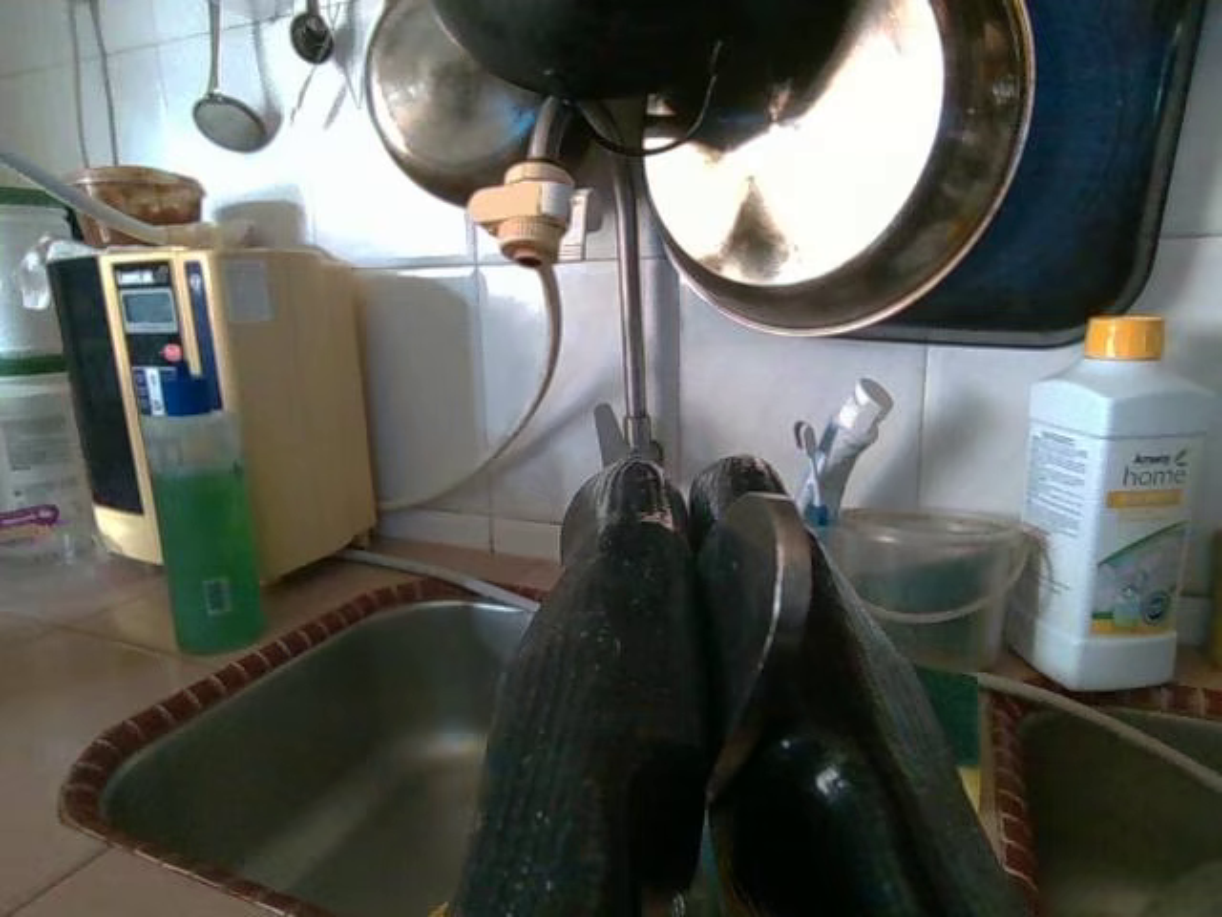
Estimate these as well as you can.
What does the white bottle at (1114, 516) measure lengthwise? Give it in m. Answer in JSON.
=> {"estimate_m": 0.223}
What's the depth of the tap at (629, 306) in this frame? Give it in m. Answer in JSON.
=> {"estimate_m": 0.607}
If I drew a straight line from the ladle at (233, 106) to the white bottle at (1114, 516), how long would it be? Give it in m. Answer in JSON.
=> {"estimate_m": 0.807}
